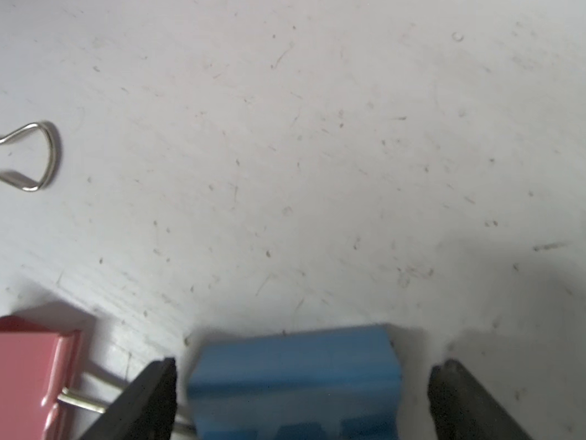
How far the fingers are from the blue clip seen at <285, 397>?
0.007 m
